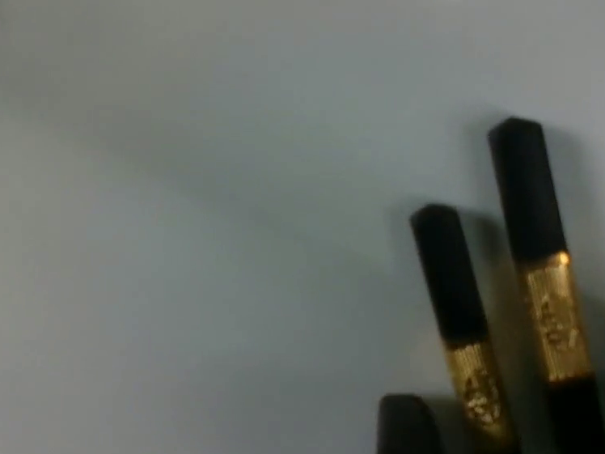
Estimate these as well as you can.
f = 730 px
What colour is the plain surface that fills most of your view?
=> It is a pale grey or off-white.
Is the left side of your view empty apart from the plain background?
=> Yes, there is only the plain background on the left.
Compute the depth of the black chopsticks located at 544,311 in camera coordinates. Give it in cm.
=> Somewhere near 11.0 cm.
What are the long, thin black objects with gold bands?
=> Chopsticks
